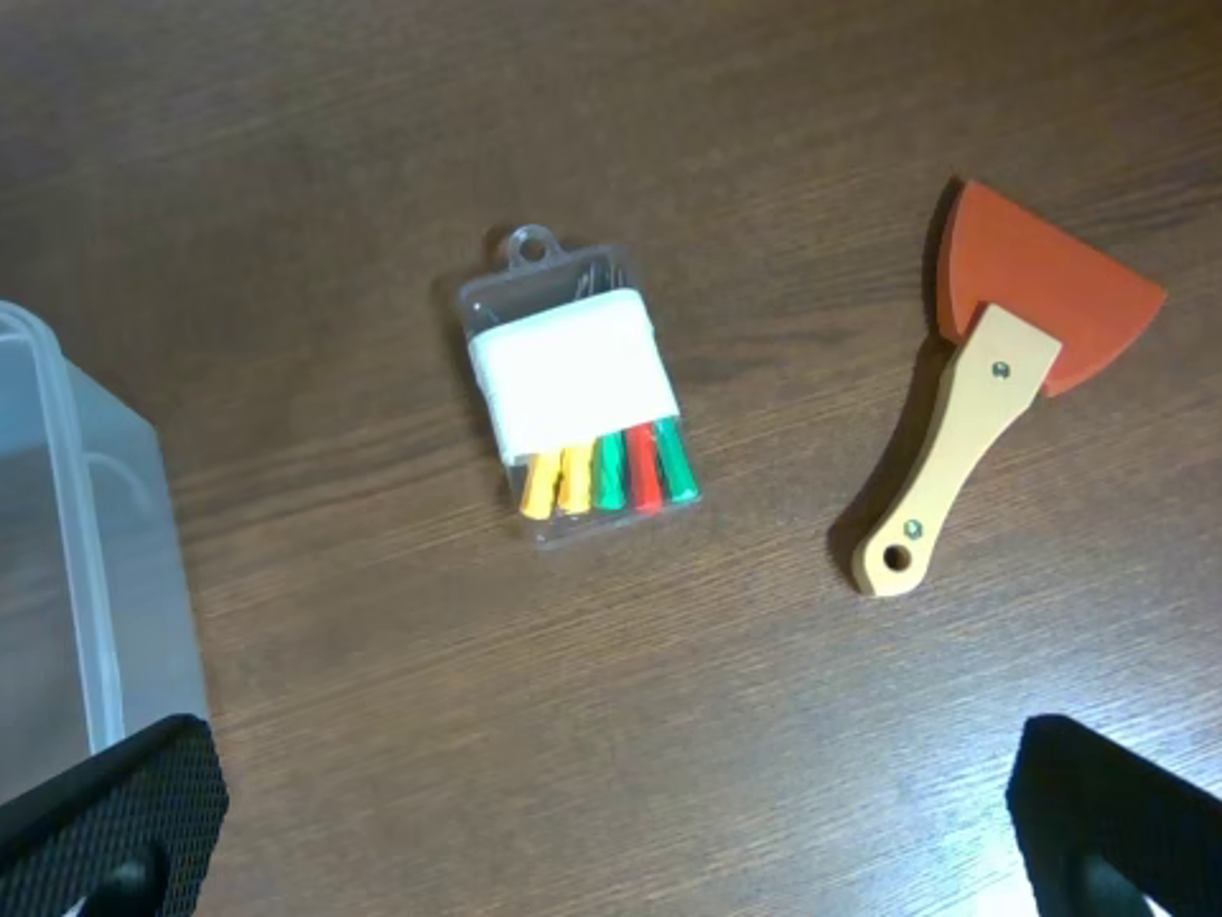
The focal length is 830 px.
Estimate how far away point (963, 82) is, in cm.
37.8
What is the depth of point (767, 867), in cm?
31.0
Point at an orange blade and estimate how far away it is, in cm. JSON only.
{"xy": [1014, 263], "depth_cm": 34.8}
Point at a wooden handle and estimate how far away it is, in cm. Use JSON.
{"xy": [999, 368], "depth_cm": 33.3}
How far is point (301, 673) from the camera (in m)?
0.32
